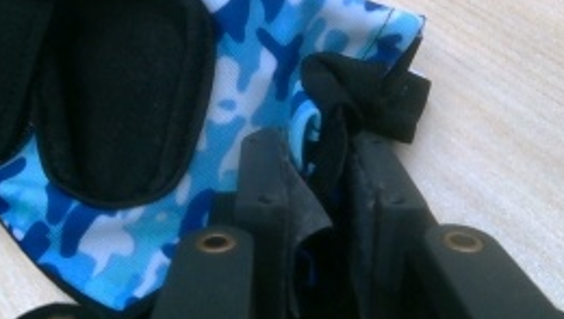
the spot at pixel (309, 16) z distance from camera	8 cm
the spot at pixel (163, 92) depth value	9 cm
the spot at pixel (519, 176) or the spot at pixel (42, 187) in front	the spot at pixel (42, 187)
lens-to-spot at pixel (202, 161) distance	9 cm
estimated depth of the spot at pixel (24, 137)	9 cm
the spot at pixel (9, 311) range from camera	12 cm
est. distance the spot at pixel (163, 92) to the spot at pixel (309, 16)	3 cm
